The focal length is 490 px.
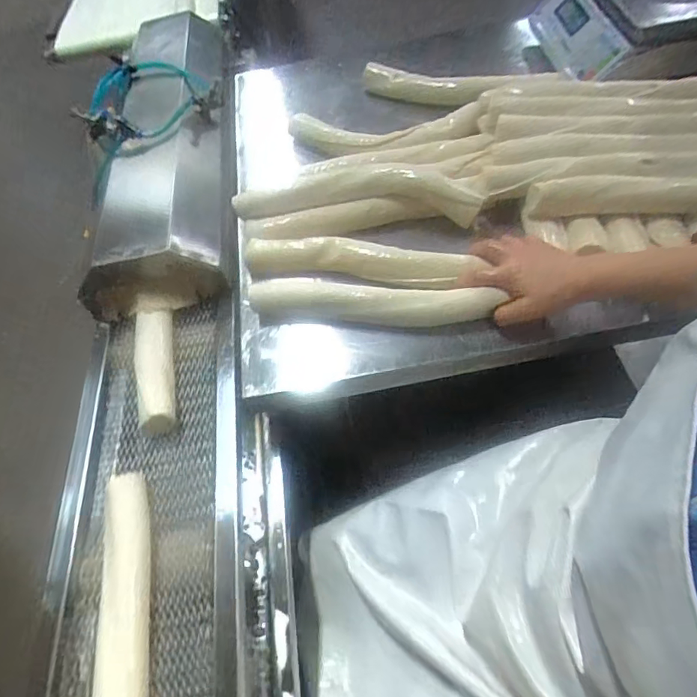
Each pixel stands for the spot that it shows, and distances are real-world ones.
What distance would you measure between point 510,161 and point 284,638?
678mm

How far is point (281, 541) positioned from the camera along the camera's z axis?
24.40 inches

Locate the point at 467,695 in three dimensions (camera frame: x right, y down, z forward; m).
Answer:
(0.125, 0.365, 0.512)

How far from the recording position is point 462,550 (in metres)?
0.562

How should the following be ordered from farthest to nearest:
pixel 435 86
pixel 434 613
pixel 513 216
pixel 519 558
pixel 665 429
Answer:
1. pixel 435 86
2. pixel 513 216
3. pixel 434 613
4. pixel 519 558
5. pixel 665 429

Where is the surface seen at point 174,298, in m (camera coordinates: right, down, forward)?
(-0.246, -0.070, 0.687)

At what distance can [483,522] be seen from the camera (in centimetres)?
56.5

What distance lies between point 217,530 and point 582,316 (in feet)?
1.620

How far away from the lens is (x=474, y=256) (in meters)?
0.626

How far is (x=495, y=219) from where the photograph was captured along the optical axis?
70.6 cm

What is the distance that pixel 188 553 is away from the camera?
535 mm

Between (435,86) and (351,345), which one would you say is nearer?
(351,345)

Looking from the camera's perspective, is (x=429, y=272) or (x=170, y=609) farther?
(x=429, y=272)

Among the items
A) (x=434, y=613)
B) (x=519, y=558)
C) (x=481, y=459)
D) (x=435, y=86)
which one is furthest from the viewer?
(x=435, y=86)

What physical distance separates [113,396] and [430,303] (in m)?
0.437

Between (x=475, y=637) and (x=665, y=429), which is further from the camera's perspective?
(x=475, y=637)

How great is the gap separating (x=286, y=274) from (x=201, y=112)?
0.343 m

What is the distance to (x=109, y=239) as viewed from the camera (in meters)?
1.229

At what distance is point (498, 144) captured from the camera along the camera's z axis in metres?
0.700

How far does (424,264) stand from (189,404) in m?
0.359

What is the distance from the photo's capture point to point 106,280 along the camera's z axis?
67.4 cm

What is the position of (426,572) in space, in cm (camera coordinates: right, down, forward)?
(9.3, 26.8, 58.0)

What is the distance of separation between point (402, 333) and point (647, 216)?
34.5cm
